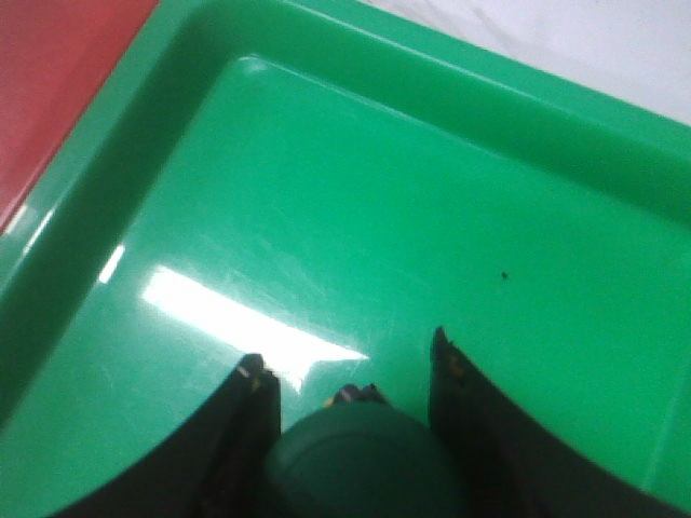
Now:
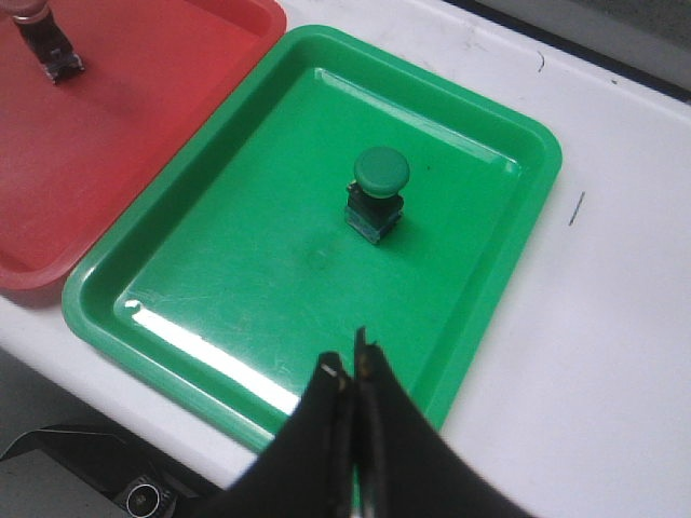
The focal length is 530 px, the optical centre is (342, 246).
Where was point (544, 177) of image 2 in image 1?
out of view
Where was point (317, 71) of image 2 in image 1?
[251, 64]
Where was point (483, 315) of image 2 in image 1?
out of view
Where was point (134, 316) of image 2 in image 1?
out of view
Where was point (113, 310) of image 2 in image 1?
out of view
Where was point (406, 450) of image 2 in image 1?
on the gripper
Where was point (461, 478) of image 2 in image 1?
on the gripper
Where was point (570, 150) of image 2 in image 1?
out of view
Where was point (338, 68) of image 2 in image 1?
[290, 55]
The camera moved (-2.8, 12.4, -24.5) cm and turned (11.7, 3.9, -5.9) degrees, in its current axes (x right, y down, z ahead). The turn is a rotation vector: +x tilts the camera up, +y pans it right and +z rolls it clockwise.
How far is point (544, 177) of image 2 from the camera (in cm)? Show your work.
Same point in image 1: out of view, so can't triangulate
Depth ≈ 42.3 cm
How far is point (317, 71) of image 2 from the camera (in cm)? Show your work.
Same point in image 1: (251, 64)
Lens distortion: small
Corrected for the turn = (251, 64) rotated by (-11.7, -3.9, 5.9) degrees = (232, 167)
Parallax in y = 167 - 71 = 96 px
Pixels from centre = 167 - 246 = -79 px
Depth = (focal length × move down - pixels from centre × move ahead) / parallax = (530 × 12.4 - (-79) × (-24.5)) / 96 = (6572 - 1935.5) / 96 = 4636.5 / 96 = 48.3 cm
